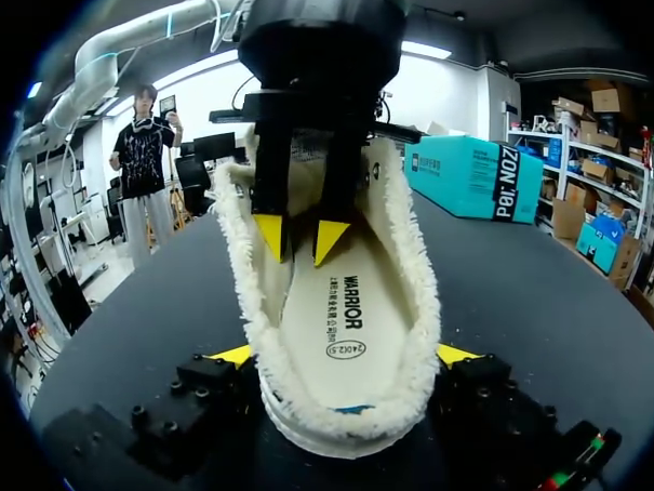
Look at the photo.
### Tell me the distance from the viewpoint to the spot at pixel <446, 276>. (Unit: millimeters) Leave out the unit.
186

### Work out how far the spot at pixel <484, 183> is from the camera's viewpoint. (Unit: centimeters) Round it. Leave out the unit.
32

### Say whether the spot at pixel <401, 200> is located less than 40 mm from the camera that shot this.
No.

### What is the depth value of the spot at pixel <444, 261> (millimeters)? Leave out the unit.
212

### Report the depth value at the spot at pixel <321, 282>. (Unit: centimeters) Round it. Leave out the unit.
14

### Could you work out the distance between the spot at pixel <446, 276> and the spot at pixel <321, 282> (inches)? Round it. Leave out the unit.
5

